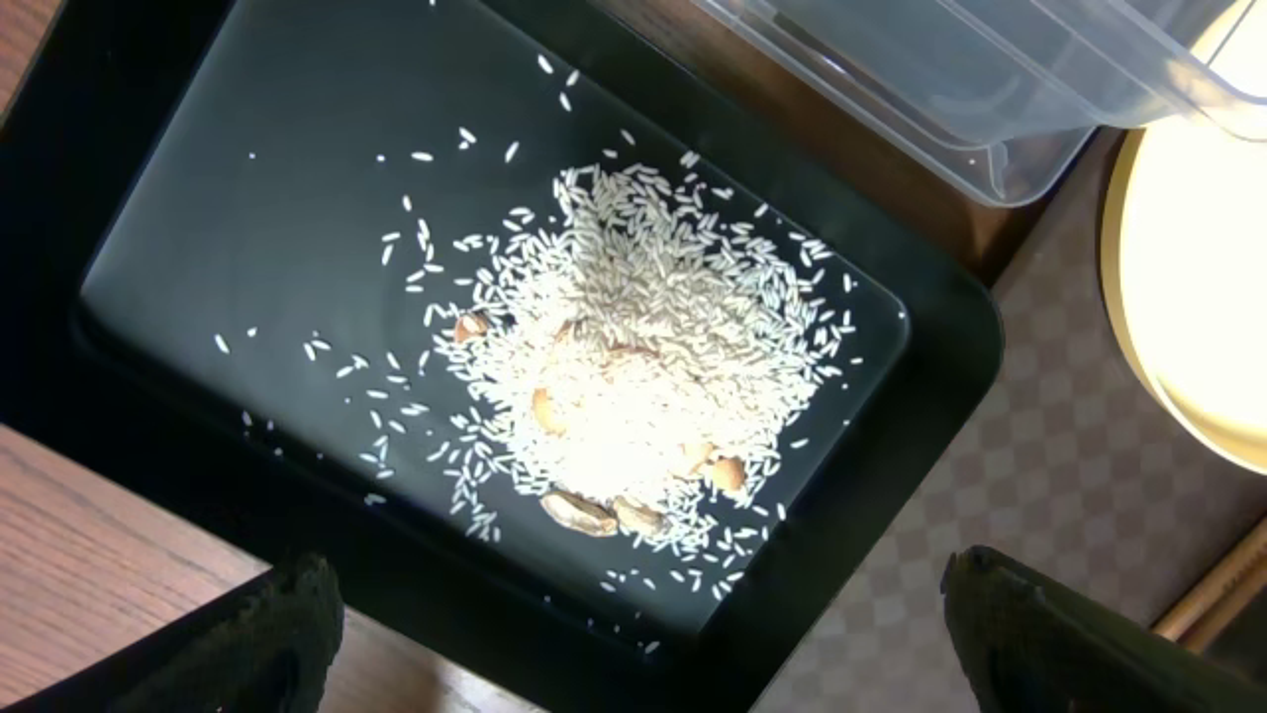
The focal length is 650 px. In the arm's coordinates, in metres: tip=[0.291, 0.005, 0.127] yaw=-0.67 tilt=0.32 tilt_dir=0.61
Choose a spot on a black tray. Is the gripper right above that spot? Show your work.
Black tray: pixel (125, 393)
Where the gripper would land: (601, 398)
Offset right in the picture ~ -0.158 m
Offset up in the picture ~ 0.003 m
Picture right, in the arm's axes = (cos(yaw), sin(yaw)) = (cos(-0.67), sin(-0.67)) = (0.784, -0.621)
Picture up, in the arm's axes = (-sin(yaw), cos(yaw)) = (0.621, 0.784)
Move = offset right * picture right + offset up * picture up = -0.158 * (0.784, -0.621) + 0.003 * (0.621, 0.784) = (-0.122, 0.100) m
Target = tip + move = (0.291, 0.005) + (-0.122, 0.100) = (0.169, 0.105) m
Distance to move = sqrt((-0.122)**2 + 0.100**2) = 0.158 m
Lined up (within 0.02 m)? 0.158 >= 0.02, so no
